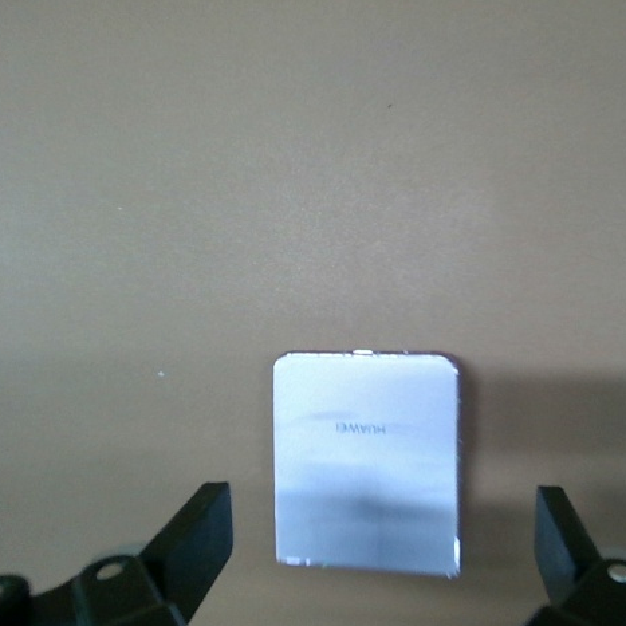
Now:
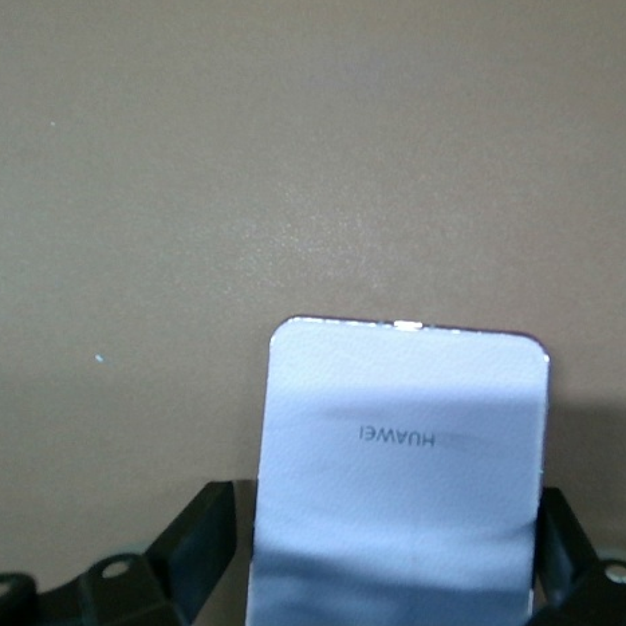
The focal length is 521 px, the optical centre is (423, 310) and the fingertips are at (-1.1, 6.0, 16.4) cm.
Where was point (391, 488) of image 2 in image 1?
[360, 462]
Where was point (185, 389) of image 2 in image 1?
[221, 394]
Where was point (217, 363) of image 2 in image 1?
[241, 377]
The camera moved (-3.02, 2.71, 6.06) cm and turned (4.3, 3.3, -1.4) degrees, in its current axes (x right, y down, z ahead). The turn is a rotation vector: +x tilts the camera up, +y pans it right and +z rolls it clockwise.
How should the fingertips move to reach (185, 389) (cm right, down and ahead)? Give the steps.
Match in image 1: (221, 394)
Lens distortion: small
Without the rotation = (221, 394) rotated by (-4.3, -3.3, 1.4) degrees = (180, 432)
Parallax in y = 432 - 389 = 43 px
Pixels from centre = 432 - 310 = 122 px
Depth = (focal length * move down - pixels from centre * move ahead) / parallax = (521 * 2.71 - 122 * 6.06) / 43 = (1411.91 - 739.32) / 43 = 672.59 / 43 = 15.6 cm
Right of the camera = (x - centre x) * depth / focal length = (185 - 423) * 15.6 / 521 = -7.1 cm
Down from the camera = (y - centre y) * depth / focal length = (389 - 310) * 15.6 / 521 = 2.4 cm
Offset = (right, down, depth) - fingertips = (-7.1, 2.4, 15.6) - (-1.1, 6.0, 16.4) = (-6.0, -3.6, -0.8) cm
If I closed now, would that point be between the fingertips? no
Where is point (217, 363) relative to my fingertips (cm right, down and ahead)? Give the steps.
Match in image 1: (241, 377)
Lens distortion: small
Without the rotation = (241, 377) rotated by (-4.3, -3.3, 1.4) degrees = (202, 414)
Parallax in y = 414 - 363 = 51 px
Pixels from centre = 414 - 310 = 104 px
Depth = (focal length * move down - pixels from centre * move ahead) / parallax = (521 * 2.71 - 104 * 6.06) / 51 = (1411.91 - 630.24) / 51 = 781.67 / 51 = 15.3 cm
Right of the camera = (x - centre x) * depth / focal length = (217 - 423) * 15.3 / 521 = -6.0 cm
Down from the camera = (y - centre y) * depth / focal length = (363 - 310) * 15.3 / 521 = 1.6 cm
Offset = (right, down, depth) - fingertips = (-6.0, 1.6, 15.3) - (-1.1, 6.0, 16.4) = (-4.9, -4.4, -1.1) cm
If I closed now, would that point be between the fingertips? no
